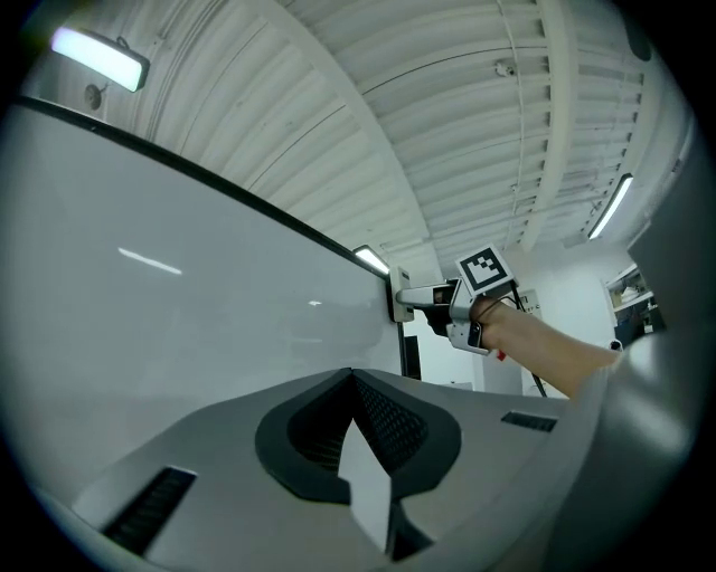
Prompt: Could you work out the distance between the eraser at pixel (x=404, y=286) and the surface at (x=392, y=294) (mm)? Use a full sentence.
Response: Taking depth into account, the eraser at pixel (x=404, y=286) and the surface at (x=392, y=294) are 31 mm apart.

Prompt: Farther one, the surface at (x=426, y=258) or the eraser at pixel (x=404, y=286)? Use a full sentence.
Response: From the camera's viewpoint, the farther of the surface at (x=426, y=258) and the eraser at pixel (x=404, y=286) is the surface at (x=426, y=258).

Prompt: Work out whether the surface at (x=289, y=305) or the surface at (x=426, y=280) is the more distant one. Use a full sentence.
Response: Seen from the camera, of the surface at (x=289, y=305) and the surface at (x=426, y=280) the further one is the surface at (x=426, y=280).

